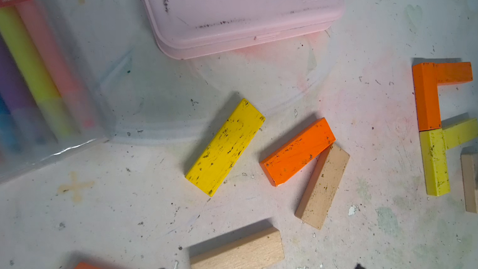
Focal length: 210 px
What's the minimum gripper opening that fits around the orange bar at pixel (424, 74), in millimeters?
31 mm.

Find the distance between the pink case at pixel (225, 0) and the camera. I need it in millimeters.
183 mm.

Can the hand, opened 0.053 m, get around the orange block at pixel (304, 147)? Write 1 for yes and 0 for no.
1

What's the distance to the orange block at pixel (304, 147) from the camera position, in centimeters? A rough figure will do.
23 cm.

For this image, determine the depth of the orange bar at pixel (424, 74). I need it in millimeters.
295 mm.

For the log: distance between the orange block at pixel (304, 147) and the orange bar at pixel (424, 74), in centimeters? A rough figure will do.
22 cm.

